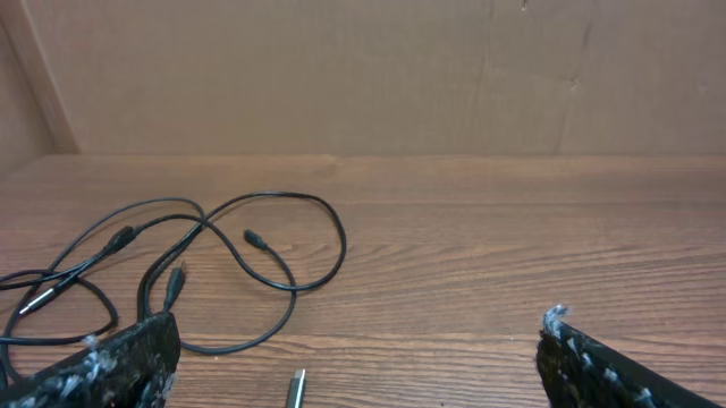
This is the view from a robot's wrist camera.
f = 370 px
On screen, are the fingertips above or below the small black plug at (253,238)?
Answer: The fingertips appear below the small black plug at (253,238) in the photo.
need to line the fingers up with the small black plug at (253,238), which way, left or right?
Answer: Should be left.
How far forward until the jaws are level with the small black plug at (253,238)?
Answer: Still 0.27 m.
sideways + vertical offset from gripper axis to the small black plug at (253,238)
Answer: The gripper should go 0.12 m left and 0.14 m down.
